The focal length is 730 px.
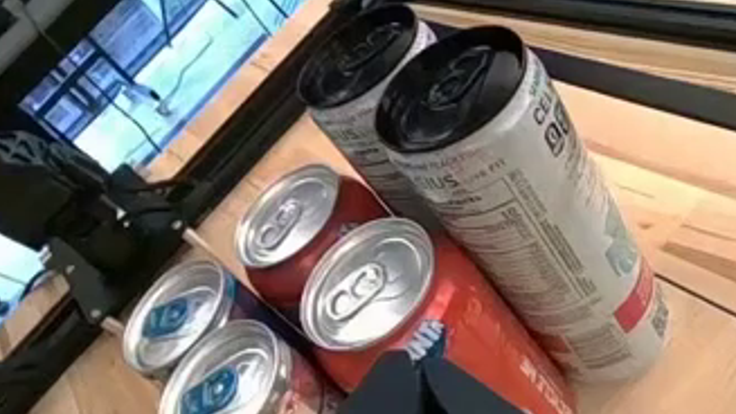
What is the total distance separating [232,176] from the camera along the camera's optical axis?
0.70 meters

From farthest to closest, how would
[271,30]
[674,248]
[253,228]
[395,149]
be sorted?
[271,30] → [674,248] → [253,228] → [395,149]

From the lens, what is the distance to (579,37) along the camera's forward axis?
1.823 ft

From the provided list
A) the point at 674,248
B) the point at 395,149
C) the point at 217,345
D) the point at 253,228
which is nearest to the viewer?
the point at 395,149

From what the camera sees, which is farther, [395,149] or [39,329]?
[39,329]

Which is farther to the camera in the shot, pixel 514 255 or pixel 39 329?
pixel 39 329

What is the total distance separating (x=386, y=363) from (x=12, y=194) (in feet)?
1.80

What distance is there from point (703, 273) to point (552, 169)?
18.5 centimetres

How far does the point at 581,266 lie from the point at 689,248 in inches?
6.27

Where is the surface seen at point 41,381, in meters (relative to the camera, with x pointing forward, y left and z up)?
(0.656, 0.300, -0.161)

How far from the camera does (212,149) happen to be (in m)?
0.73

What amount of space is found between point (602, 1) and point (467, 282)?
37.4 centimetres

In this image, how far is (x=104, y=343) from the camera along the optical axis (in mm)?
649

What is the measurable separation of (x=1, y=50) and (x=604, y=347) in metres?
0.95

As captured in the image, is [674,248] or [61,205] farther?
[61,205]

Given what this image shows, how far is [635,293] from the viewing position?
0.28 metres

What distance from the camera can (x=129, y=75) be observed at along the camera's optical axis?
3385 mm

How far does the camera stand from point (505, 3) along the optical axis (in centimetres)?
61.9

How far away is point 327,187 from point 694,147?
0.803 feet

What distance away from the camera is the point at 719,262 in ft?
1.22

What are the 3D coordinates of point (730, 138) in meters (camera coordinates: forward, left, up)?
(0.419, -0.206, 0.039)

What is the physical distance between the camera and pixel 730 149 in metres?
0.41

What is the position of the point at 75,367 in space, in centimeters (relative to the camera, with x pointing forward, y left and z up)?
(65.5, 26.8, -14.8)
